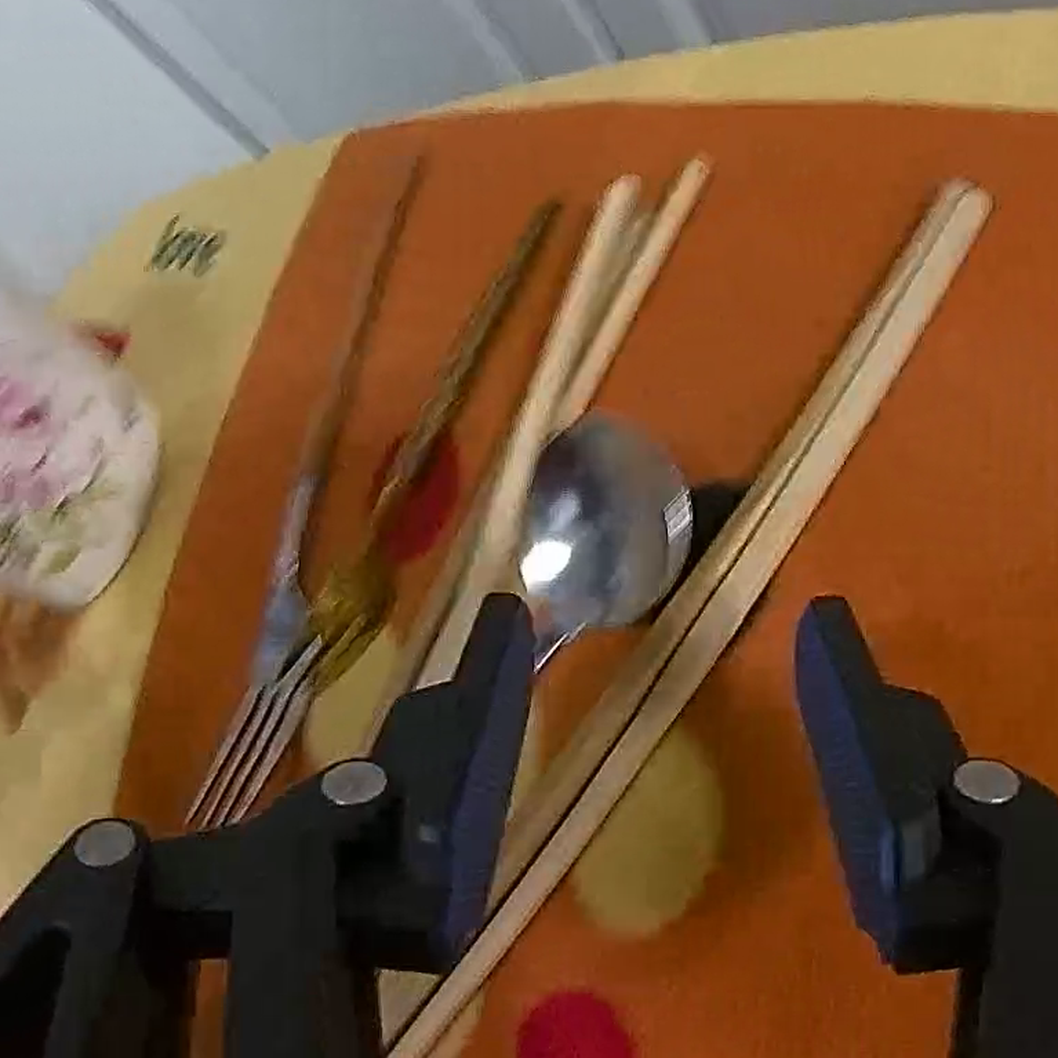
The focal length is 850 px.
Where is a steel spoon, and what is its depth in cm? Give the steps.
Position in the image: (604, 519)
Edge pixels: (589, 630), (631, 423)
Size in pixels = √((631 - 589)² + (630 - 423)²) = 211 px
Physical size ≈ 4.1 cm
Distance from the camera = focal length × physical size / size in pixels = 850 × 4.1 / 211 = 16.5 cm
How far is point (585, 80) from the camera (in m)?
0.25
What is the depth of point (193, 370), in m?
0.27
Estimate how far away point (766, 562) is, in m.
0.16
